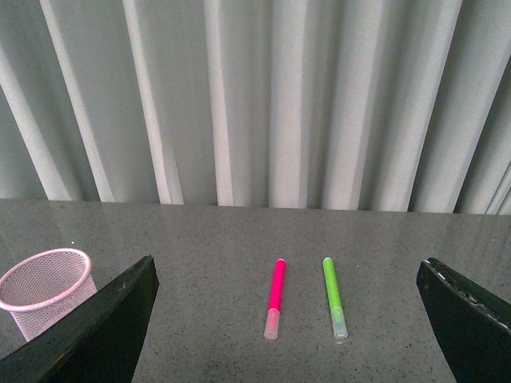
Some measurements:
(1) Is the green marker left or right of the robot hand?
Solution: right
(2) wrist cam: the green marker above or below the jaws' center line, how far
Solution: down 10.3 inches
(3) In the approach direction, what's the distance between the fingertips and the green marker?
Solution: 8.7 inches
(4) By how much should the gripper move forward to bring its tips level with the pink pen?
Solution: 9.6 inches
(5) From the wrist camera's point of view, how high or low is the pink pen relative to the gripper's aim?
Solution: down 10.3 inches
